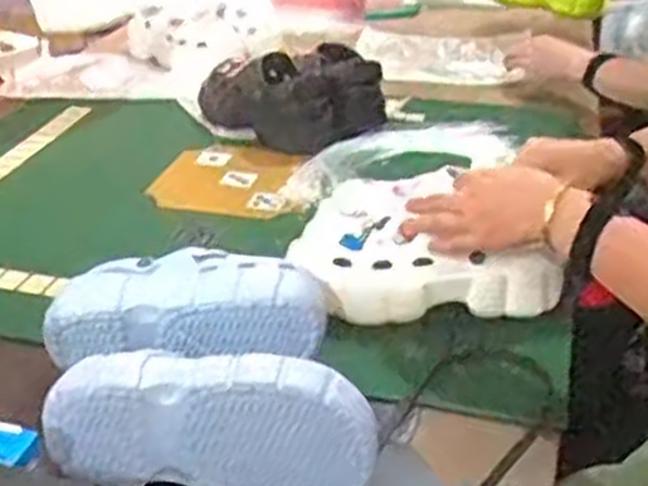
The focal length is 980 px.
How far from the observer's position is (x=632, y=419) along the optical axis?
110.8cm

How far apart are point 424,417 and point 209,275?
0.744 ft

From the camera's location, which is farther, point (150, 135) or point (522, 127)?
point (522, 127)

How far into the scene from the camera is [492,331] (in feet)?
3.21

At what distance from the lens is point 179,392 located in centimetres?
72.5

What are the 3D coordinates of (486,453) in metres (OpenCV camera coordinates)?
(0.135, 0.176, 0.843)

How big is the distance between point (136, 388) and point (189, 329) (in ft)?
0.43

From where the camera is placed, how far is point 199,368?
2.406ft

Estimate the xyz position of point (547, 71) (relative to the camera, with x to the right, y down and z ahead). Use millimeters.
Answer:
(383, -295, 1708)

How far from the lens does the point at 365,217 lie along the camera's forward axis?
105.6 centimetres

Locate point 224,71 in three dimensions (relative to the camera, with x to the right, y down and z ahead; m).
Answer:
(-0.155, -0.268, 1.516)

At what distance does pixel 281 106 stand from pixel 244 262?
611mm

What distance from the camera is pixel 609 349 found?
3.584 feet

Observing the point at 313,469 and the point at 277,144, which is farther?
the point at 277,144

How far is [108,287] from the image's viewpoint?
0.88m

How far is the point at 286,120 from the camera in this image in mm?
1455

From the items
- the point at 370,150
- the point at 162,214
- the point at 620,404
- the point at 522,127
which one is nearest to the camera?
the point at 620,404

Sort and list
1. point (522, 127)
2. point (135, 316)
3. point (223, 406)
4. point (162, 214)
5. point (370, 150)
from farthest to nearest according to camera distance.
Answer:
point (522, 127), point (370, 150), point (162, 214), point (135, 316), point (223, 406)

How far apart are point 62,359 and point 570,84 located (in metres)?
1.12

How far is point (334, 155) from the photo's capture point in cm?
139.7

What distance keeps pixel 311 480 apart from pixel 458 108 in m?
1.15

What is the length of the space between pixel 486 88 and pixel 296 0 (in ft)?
2.39

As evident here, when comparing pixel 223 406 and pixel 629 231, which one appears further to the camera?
pixel 629 231
